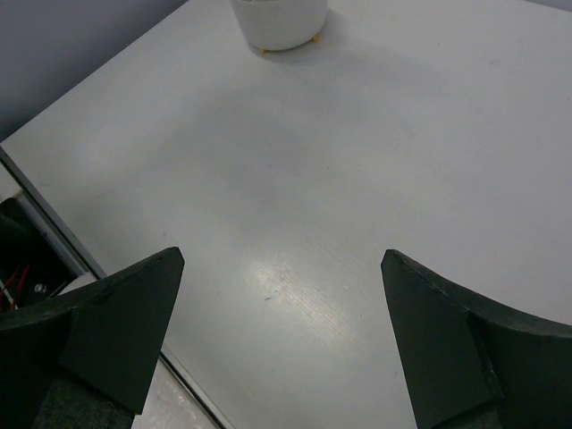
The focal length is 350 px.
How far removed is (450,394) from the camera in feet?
0.28

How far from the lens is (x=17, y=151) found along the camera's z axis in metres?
0.57

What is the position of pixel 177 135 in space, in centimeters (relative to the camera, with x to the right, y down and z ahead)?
(-17.4, -11.4, 52.2)

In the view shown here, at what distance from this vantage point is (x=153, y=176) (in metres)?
0.49

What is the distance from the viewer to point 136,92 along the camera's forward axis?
59.0 cm

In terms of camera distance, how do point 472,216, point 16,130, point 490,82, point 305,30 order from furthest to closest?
1. point 16,130
2. point 305,30
3. point 490,82
4. point 472,216

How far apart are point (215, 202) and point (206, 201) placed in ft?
0.04

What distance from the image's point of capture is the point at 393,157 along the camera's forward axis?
1.425ft

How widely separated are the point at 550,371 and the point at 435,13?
0.63 meters

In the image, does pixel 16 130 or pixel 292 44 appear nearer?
pixel 292 44

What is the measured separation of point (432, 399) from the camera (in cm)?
9.5

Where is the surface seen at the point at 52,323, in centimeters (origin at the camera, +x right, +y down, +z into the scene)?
(-5.0, 2.3, 7.2)

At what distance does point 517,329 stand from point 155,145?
1.747 feet

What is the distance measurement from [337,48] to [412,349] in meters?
0.54

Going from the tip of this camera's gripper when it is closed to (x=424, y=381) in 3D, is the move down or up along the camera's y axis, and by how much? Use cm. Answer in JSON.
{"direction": "down", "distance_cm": 3.0}

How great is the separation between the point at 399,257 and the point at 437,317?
1.49 inches

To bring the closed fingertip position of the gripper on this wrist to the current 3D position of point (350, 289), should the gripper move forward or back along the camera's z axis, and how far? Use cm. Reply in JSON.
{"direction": "forward", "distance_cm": 21.7}

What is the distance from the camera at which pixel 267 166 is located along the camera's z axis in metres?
0.46

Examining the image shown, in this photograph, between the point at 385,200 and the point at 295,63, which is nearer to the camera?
the point at 385,200

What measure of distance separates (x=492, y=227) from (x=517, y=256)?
0.123 ft

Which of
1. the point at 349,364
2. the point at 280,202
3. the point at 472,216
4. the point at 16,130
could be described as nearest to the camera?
the point at 349,364

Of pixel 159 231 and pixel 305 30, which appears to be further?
pixel 305 30

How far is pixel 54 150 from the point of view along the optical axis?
1.830 feet

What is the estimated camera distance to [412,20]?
0.55 m

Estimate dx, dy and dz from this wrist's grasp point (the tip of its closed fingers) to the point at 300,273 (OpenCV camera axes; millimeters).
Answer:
(13, 48, 236)

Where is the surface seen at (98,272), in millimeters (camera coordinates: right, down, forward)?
(-243, 75, 433)

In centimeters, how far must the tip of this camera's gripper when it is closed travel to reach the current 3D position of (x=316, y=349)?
22.9
